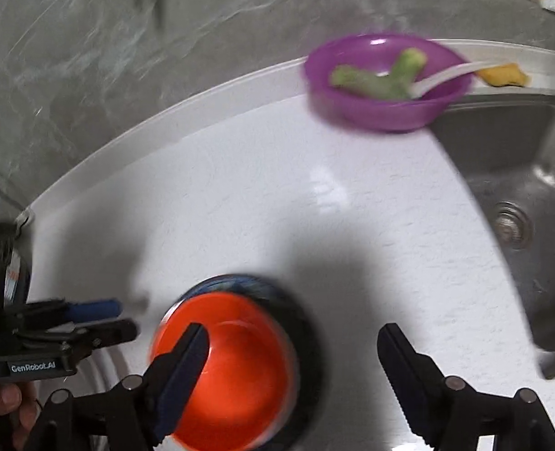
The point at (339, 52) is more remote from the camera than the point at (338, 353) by 14cm.
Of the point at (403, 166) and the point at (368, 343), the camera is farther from the point at (403, 166).
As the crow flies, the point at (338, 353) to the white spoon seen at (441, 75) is 32cm.
